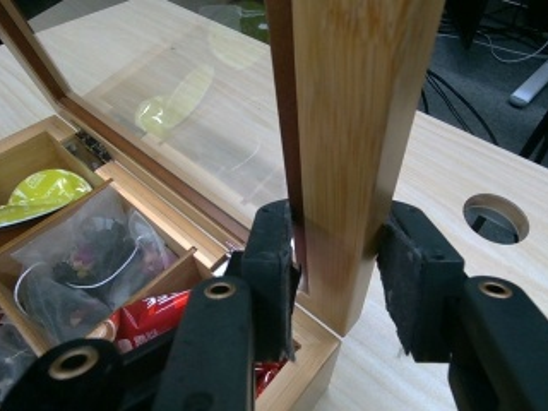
Input: Would point x=466, y=177 be farther from the viewpoint than the lid at x=353, y=129? True or false?
Output: true
Input: For this photo, is point x=47, y=127 or point x=264, y=274 closer to the camera?
Output: point x=264, y=274
Input: How far is it from the lid at x=353, y=129 over to point x=47, y=127? Report lengths in millimetres.
Output: 239 mm
